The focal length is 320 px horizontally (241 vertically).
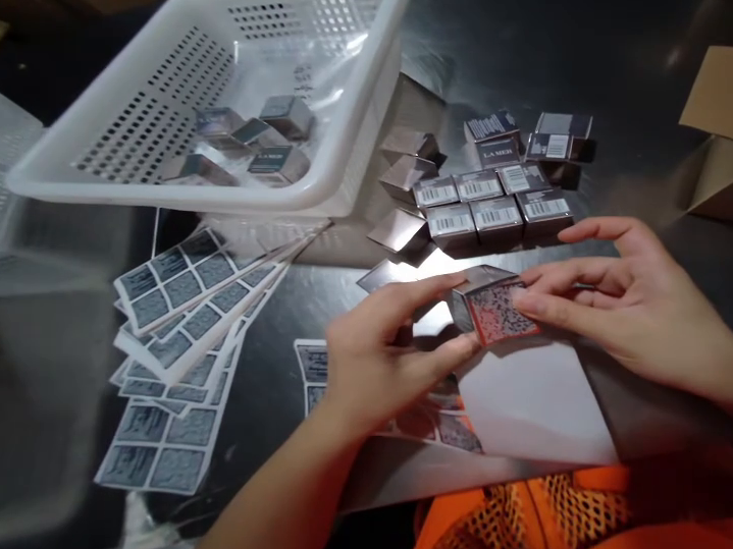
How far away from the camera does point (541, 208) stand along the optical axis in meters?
0.24

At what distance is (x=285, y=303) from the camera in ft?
1.23

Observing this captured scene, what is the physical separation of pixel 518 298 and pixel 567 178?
0.22m

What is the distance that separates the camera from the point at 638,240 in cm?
13.9

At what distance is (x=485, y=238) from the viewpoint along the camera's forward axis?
297 mm

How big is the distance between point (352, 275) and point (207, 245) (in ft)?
0.65

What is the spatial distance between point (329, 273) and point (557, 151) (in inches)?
11.06

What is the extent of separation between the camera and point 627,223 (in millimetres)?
145

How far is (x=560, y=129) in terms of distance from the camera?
25.7cm

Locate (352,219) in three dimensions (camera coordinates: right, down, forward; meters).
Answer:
(-0.015, -0.084, 0.381)

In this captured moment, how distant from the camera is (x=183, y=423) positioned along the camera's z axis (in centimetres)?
37.7

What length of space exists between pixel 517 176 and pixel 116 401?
500 millimetres

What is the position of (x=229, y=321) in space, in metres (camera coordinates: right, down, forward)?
(-0.134, 0.060, 0.392)

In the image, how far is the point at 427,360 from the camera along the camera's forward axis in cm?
19.6

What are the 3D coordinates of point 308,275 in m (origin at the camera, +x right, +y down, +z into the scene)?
(-0.059, -0.001, 0.377)

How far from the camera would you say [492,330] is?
185 millimetres
